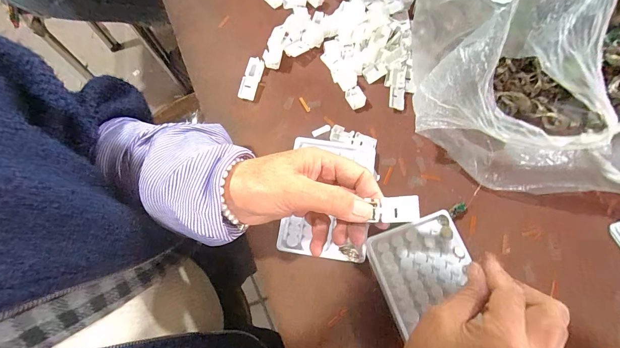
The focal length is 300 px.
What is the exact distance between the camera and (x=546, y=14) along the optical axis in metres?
0.277

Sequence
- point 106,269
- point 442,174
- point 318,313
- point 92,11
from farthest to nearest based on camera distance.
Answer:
point 92,11 → point 442,174 → point 318,313 → point 106,269

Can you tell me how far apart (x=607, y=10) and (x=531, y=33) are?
0.203 feet

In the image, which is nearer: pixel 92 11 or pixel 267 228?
pixel 267 228

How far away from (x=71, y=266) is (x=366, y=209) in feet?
0.690

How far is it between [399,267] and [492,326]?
10.7cm

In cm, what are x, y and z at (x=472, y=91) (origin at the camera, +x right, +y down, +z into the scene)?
(13.5, -6.9, 24.6)

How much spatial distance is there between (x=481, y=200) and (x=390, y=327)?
17.5 centimetres

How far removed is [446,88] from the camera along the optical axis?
0.264m

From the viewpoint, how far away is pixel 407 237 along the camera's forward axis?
1.013 ft

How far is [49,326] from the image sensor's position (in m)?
0.184

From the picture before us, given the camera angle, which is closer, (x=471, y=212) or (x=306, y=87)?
(x=471, y=212)

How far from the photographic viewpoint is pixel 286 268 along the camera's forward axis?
0.316 m

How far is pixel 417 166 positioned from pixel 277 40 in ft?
0.773

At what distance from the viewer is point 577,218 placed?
0.341m

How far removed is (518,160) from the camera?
32.7cm

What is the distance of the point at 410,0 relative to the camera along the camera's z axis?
1.295ft

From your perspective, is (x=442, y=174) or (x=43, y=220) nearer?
(x=43, y=220)

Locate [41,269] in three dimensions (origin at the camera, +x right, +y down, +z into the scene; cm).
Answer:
(-16.8, 6.0, 18.4)

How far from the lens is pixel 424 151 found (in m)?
0.359

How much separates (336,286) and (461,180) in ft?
0.624

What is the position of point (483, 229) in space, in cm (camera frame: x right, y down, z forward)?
(19.6, 6.3, 33.6)

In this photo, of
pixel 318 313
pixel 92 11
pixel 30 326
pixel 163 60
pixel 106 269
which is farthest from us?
pixel 163 60
